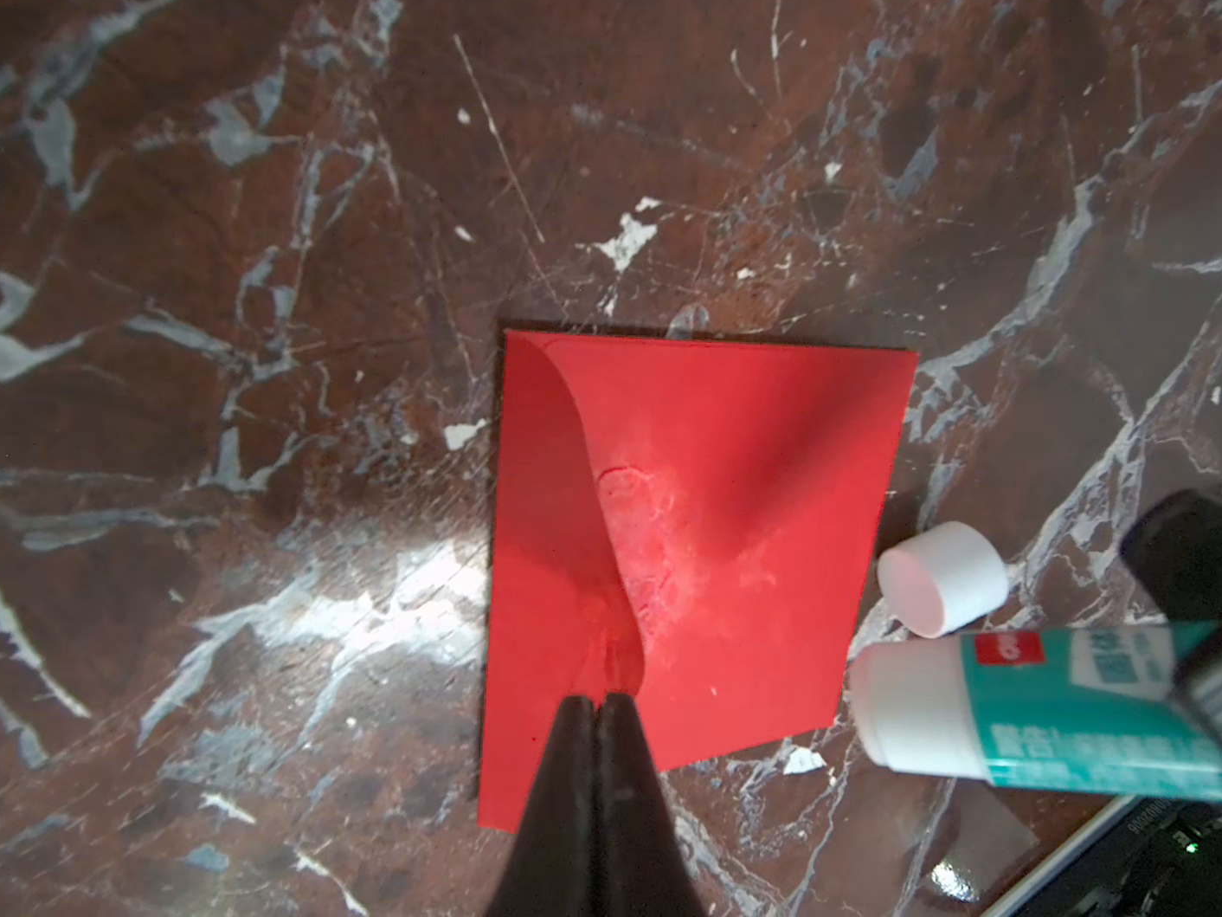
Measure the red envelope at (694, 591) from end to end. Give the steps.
True size ≈ 11.0 cm
Endpoints: (684, 764), (709, 340)
Size in the image = √((709 - 684)² + (764 - 340)²) = 425 px
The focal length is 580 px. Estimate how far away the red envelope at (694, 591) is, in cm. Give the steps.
Depth = focal length · true size / size in the image = 580 · 11.0 / 425 = 15.0 cm
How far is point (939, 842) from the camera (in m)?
0.225
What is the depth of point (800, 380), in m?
0.143
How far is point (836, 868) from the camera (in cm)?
20.4
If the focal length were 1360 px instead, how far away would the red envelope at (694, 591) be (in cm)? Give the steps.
Depth = focal length · true size / size in the image = 1360 · 11.0 / 425 = 35.2 cm
